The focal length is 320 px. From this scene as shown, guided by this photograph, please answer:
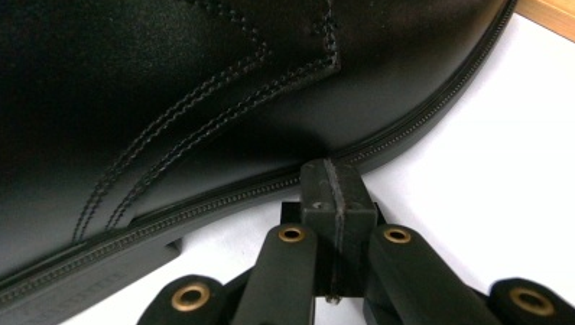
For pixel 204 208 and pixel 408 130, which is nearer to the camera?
pixel 204 208

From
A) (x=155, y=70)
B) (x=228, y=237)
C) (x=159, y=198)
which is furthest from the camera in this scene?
(x=228, y=237)

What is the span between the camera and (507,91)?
0.134 meters

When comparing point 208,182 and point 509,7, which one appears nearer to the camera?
point 208,182

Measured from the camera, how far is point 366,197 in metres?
0.077

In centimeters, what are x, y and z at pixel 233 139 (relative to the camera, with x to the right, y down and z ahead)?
(-1.6, -0.7, 9.4)

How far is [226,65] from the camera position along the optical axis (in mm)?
81

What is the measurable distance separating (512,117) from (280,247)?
4.67 inches

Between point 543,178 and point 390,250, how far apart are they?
0.091 metres

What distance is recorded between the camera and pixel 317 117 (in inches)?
4.02

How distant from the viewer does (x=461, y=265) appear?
10.4 centimetres

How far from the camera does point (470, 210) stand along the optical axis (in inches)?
4.44

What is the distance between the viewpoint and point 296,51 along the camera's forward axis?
0.284 ft

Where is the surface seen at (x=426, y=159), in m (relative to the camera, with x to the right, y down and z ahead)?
(0.056, -0.001, 0.124)

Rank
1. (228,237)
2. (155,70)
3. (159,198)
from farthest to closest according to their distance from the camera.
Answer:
(228,237) > (159,198) > (155,70)

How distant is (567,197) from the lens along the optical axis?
11.0 cm

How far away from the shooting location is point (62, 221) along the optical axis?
8.9 centimetres

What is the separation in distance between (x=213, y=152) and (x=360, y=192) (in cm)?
4.4

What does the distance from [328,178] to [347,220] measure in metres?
0.015

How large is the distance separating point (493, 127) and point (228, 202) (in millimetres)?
111

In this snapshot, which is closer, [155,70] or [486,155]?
[155,70]

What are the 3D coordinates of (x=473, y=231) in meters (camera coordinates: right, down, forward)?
(0.066, 0.025, 0.109)

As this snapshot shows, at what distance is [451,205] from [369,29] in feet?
0.230
